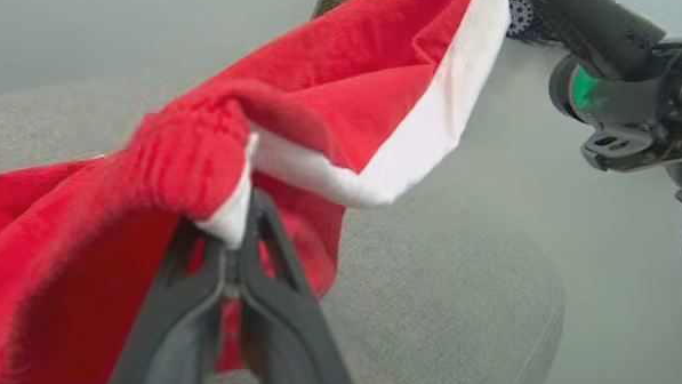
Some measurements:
For this photo, is the point at 239,33 or the point at 622,145 closer to the camera? -> The point at 622,145, by the look of it.
Which one's further back, the point at 150,6 or the point at 577,224? -> The point at 577,224 is further away.
From the viewpoint of this shot, is the point at 94,110 under 0.3 metres away? Return a boolean. -> false
Less than 0.65 metres from the camera: is that where the point at 366,322 is? Return a boolean. -> true
Work out how far the point at 668,254 is from the camera's viewpoint. Answer in meters. -> About 1.718 metres from the camera.
